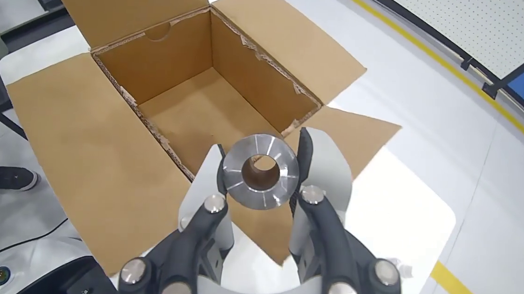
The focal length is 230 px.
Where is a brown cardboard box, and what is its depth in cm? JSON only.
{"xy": [176, 75], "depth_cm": 49.7}
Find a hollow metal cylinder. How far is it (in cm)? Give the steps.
Location: (256, 184)
Endpoints: (256, 134), (264, 209)
Apparent size = √((264 − 256)² + (209 − 134)²) = 75 px
Physical size ≈ 3.7 cm
Distance = focal length × physical size ÷ apparent size = 230 × 3.7 ÷ 75 = 11.3 cm
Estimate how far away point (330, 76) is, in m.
0.39
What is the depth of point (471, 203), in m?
1.32
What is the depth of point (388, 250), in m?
0.44
